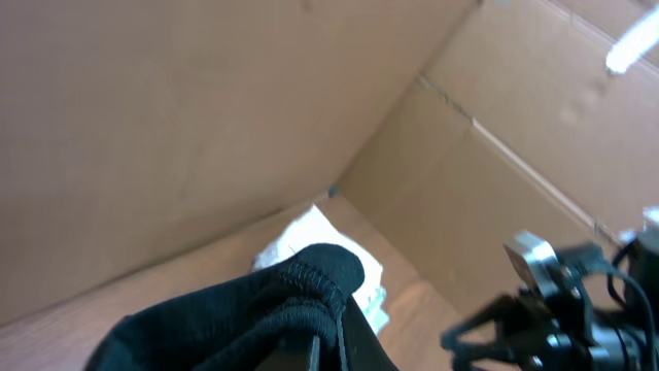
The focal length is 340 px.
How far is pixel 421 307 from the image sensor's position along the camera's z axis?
0.957 metres

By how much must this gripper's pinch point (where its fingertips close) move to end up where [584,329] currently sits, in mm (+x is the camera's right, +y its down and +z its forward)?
(201, 79, 165)

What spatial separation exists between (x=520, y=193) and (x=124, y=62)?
901 millimetres

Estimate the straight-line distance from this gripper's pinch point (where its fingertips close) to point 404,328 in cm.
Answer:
85.5

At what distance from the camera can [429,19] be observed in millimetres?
685

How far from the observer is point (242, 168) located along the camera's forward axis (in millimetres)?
575

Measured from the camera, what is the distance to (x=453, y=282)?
3.357 ft

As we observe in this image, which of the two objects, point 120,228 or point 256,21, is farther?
point 120,228

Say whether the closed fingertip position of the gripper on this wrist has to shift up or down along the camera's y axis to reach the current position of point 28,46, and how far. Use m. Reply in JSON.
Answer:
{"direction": "up", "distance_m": 0.128}

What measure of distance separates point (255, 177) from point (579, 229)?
2.566 ft

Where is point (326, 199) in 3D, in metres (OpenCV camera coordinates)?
(-0.012, 0.044, 1.120)

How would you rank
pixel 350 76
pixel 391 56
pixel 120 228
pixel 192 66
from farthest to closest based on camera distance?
pixel 391 56 > pixel 350 76 > pixel 120 228 > pixel 192 66

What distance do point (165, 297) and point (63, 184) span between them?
0.338 m

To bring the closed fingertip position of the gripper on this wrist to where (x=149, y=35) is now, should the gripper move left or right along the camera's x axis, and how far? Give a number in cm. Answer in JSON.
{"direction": "left", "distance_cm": 15.0}

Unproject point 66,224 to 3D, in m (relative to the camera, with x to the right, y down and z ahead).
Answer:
(-0.312, 0.045, 0.390)

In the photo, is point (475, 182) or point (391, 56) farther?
point (475, 182)

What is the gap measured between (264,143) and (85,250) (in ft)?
0.969

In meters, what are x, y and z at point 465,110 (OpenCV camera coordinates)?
(0.366, -0.204, 0.903)

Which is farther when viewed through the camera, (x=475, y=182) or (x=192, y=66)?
(x=475, y=182)

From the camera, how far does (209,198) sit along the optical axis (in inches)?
22.69

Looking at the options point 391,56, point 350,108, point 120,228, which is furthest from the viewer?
point 350,108

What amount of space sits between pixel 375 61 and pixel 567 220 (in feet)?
2.060

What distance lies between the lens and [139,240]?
1.736ft

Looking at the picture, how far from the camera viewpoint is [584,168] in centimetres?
78.5

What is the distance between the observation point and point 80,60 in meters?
0.254

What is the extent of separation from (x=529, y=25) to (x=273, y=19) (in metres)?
0.719

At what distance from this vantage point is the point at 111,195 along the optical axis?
402 mm
